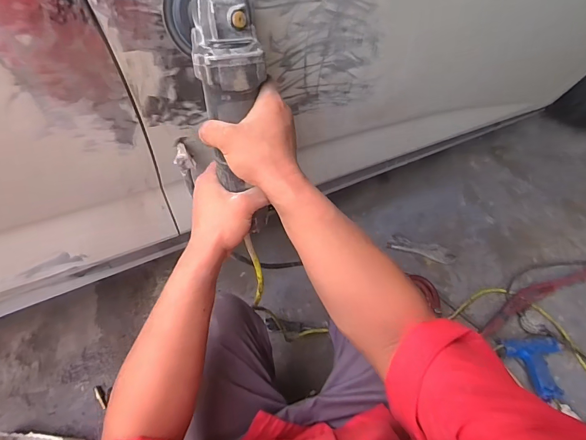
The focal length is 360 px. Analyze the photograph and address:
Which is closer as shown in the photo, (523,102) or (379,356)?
(379,356)

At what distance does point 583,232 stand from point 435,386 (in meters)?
1.24

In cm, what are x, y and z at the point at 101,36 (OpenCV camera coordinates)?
(-20.2, -19.3, 37.9)

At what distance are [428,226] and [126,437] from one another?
1034 mm

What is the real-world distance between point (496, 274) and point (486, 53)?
643 mm

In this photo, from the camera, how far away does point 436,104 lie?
89.2 centimetres

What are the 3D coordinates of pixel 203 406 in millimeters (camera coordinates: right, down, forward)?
(-117, 244, 473)

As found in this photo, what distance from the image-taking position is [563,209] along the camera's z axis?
1.25 metres

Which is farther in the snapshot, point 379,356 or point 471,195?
point 471,195

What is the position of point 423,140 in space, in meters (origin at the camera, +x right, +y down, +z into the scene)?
(0.356, -0.216, 0.983)

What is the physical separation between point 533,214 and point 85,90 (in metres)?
1.33

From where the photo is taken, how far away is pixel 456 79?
2.865ft

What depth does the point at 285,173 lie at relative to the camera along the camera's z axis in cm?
36.1

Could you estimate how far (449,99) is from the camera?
2.945 feet

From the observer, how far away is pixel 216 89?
352mm

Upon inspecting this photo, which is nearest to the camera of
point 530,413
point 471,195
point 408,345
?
point 530,413

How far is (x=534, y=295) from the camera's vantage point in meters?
1.03

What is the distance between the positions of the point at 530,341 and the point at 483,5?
84.6 cm

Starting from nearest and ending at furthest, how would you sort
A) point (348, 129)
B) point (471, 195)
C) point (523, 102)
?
point (348, 129)
point (523, 102)
point (471, 195)

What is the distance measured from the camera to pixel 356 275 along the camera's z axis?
0.37 meters

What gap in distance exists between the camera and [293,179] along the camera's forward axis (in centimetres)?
36.5

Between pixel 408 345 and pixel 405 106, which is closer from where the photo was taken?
pixel 408 345

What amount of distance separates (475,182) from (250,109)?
44.78 inches
